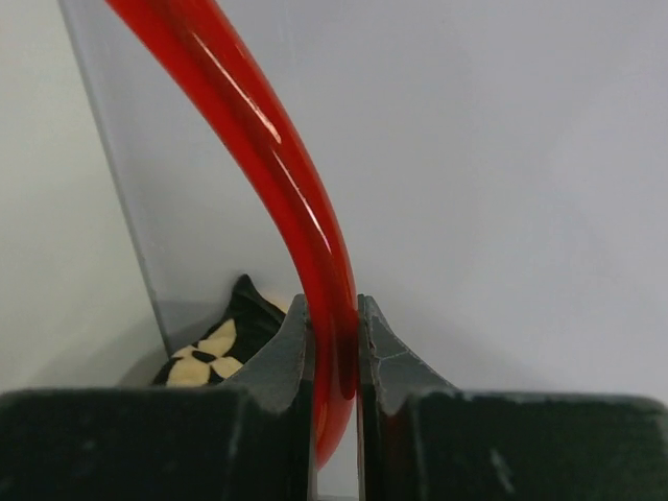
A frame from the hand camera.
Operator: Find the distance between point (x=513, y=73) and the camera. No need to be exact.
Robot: 18 inches, roughly.
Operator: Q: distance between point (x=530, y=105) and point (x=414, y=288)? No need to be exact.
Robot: I get 10 inches.
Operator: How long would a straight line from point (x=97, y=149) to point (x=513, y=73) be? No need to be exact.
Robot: Somewhere around 18 inches.
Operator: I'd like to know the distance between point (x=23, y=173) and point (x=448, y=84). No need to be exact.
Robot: approx 17 inches
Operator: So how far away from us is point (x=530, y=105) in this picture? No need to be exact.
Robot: I'd estimate 18 inches.
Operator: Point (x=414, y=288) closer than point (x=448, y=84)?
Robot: no
